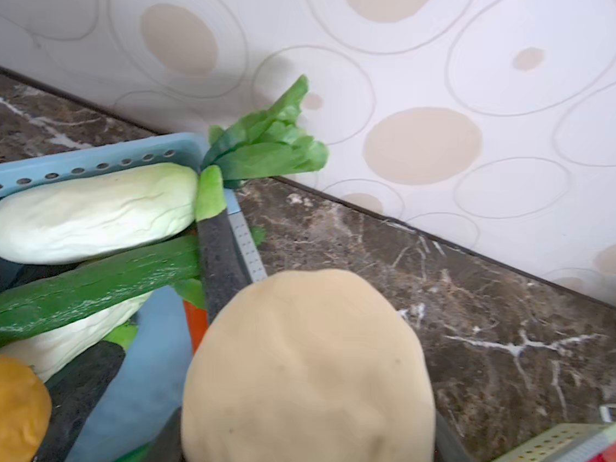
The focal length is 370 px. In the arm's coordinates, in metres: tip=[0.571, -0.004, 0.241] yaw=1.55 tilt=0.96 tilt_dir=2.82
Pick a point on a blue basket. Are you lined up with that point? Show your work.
Blue basket: pixel (100, 165)
Where the gripper would land if lowered straight down: (300, 434)
Error right in the image ≈ -0.083 m
Error up in the image ≈ 0.141 m
Image right, in the arm's axes = (cos(yaw), sin(yaw)) = (cos(1.55), sin(1.55)) = (0.021, 1.000)
Image up, in the arm's axes = (-sin(yaw), cos(yaw)) = (-1.000, 0.021)
Move = error right * image right + error up * image up = -0.083 * (0.021, 1.000) + 0.141 * (-1.000, 0.021) = (-0.143, -0.080) m
New position = tip + move = (0.571, -0.004) + (-0.143, -0.080) = (0.428, -0.084) m
Length of the move = sqrt((-0.143)^2 + (-0.080)^2) = 0.164 m
Lined up (within 0.02 m)? 0.164 >= 0.02, so no
